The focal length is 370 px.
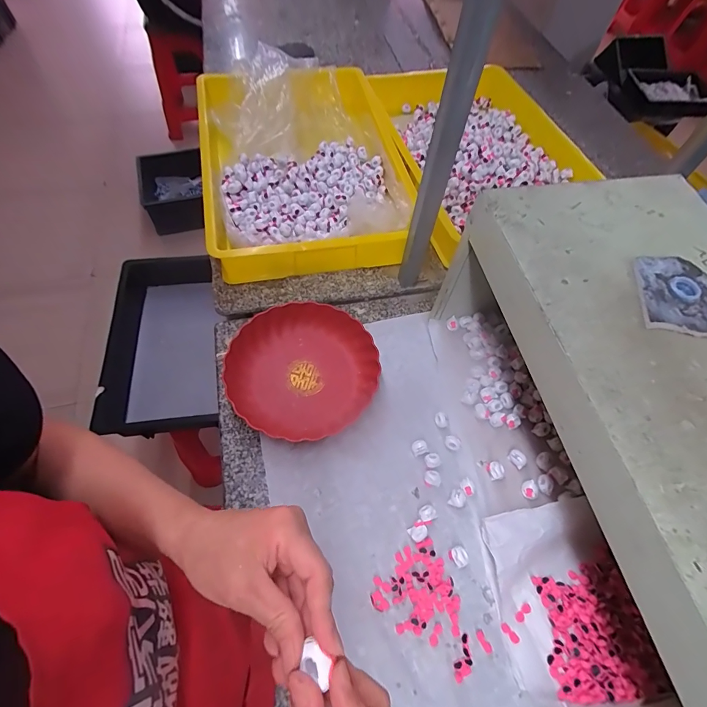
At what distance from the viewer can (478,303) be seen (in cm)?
67.7

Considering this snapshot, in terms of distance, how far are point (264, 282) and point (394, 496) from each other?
45.7cm

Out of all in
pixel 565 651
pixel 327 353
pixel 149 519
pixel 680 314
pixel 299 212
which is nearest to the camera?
pixel 149 519

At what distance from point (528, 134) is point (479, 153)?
10.79 inches

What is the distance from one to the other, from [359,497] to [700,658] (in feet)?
1.217

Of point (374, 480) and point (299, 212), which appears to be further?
point (299, 212)

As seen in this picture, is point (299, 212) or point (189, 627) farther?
point (299, 212)

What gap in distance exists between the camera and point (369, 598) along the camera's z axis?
1.606 ft

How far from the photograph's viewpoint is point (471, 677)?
45.6 cm

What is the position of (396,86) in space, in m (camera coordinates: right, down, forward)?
(0.117, -0.725, 1.018)

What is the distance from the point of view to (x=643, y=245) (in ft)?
1.426

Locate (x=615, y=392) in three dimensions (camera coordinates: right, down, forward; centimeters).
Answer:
(23.4, 3.5, 33.5)

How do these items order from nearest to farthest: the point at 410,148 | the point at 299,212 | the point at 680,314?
the point at 680,314
the point at 299,212
the point at 410,148

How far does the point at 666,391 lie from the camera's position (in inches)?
13.31

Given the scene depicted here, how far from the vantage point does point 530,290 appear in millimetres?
393

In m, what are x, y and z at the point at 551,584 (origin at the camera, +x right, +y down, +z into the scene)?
(0.260, 0.302, 0.490)

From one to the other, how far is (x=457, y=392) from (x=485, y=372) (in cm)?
6.3

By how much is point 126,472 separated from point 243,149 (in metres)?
0.852

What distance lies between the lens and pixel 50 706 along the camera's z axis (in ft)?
0.458

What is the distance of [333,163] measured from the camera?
0.877m

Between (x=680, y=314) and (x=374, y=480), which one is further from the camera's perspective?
(x=374, y=480)

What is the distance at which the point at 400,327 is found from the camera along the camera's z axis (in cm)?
70.0

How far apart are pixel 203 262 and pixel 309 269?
0.398m
